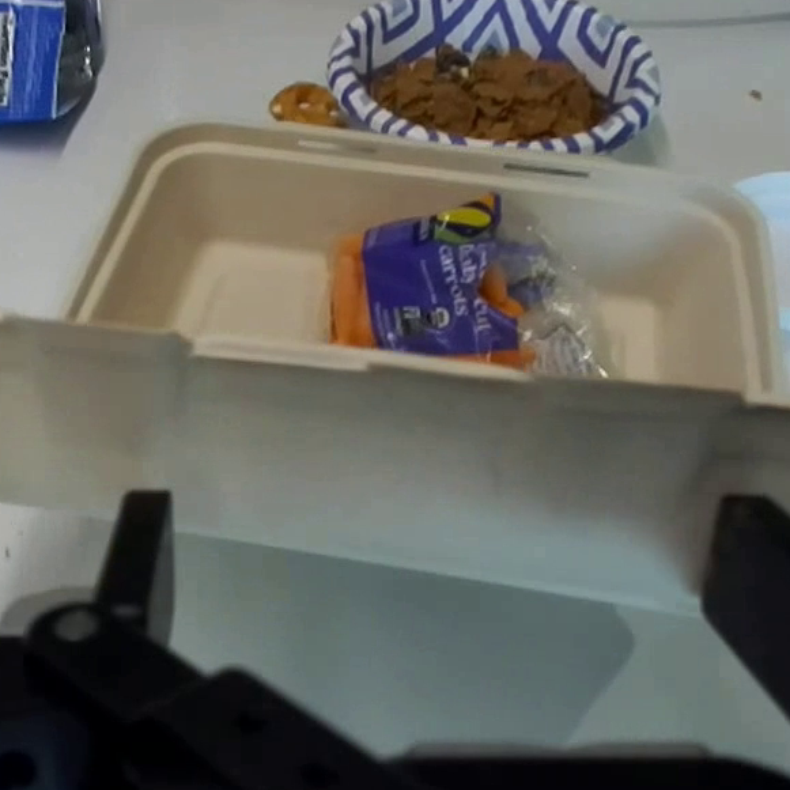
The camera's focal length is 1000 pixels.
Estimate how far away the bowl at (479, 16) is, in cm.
45.9
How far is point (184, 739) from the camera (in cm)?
9.0
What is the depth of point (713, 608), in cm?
16.0
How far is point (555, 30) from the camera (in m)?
0.494
